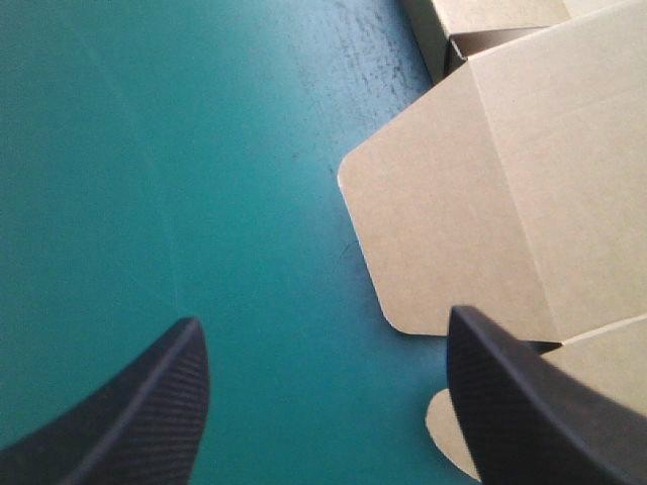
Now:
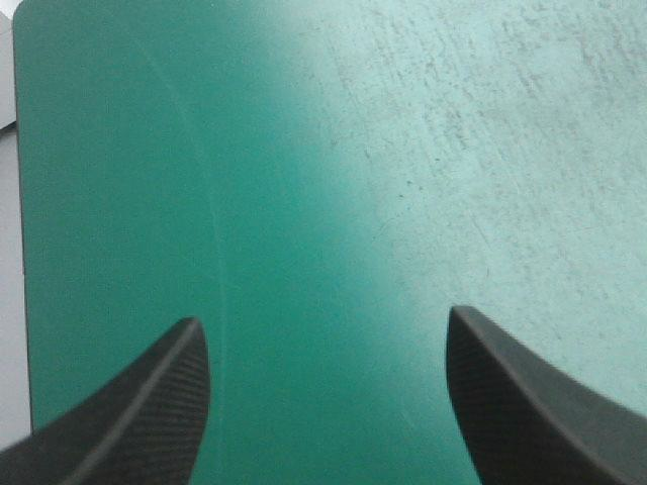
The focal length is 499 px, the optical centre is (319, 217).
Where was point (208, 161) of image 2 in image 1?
[161, 171]
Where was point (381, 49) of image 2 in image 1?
[345, 48]
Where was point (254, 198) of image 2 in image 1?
[211, 215]
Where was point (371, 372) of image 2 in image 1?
[335, 405]
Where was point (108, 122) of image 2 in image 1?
[49, 124]
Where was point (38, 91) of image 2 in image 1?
out of view
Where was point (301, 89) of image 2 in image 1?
[260, 92]
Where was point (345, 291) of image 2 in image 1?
[308, 319]
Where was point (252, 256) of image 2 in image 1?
[211, 278]
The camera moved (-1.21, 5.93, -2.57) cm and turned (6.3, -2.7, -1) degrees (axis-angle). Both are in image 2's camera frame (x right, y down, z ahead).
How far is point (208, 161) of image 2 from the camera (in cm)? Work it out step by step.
Match in image 1: (161, 171)
Lens distortion: small
With the camera's turn undone = (161, 171) rotated by (-6.3, 2.7, 1) degrees = (187, 224)
Disparity in y = 224 - 161 = 63 px
Pixels from centre = 224 - 217 = 7 px
Depth = (focal length * move down - pixels from centre * move ahead) / disparity = (499 * 5.93 - 7 * (-2.57)) / 63 = (2959.07 - (-17.99)) / 63 = 2977.06 / 63 = 47.3 cm
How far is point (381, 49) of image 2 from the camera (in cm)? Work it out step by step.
Match in image 1: (345, 48)
Lens distortion: small
With the camera's turn undone = (345, 48) rotated by (-6.3, 2.7, 1) degrees = (370, 107)
Disparity in y = 107 - 49 = 58 px
Pixels from centre = 107 - 217 = -110 px
Depth = (focal length * move down - pixels from centre * move ahead) / disparity = (499 * 5.93 - (-110) * (-2.57)) / 58 = (2959.07 - 282.7) / 58 = 2676.37 / 58 = 46.1 cm
